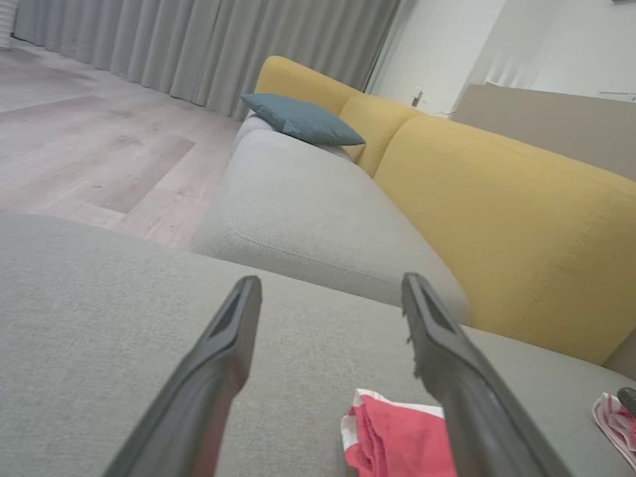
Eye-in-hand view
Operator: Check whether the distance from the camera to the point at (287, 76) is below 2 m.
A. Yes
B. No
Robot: B
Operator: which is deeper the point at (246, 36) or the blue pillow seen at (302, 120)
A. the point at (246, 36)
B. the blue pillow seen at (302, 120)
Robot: A
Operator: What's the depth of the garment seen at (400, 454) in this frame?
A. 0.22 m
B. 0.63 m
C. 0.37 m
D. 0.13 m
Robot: A
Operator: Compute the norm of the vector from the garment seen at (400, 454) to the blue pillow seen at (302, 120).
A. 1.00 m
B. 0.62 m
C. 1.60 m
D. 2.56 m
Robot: C
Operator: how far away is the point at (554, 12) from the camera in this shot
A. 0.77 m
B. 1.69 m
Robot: B
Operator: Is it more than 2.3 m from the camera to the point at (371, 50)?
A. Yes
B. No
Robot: A
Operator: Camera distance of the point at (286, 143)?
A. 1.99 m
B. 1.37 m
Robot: B
